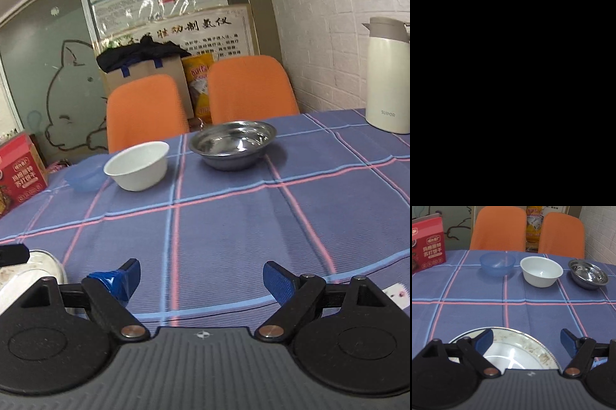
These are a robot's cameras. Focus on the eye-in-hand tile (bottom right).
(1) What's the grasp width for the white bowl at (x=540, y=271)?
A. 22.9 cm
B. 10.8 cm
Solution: B
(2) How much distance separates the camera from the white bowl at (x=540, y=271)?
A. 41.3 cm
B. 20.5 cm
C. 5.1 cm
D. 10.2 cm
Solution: A
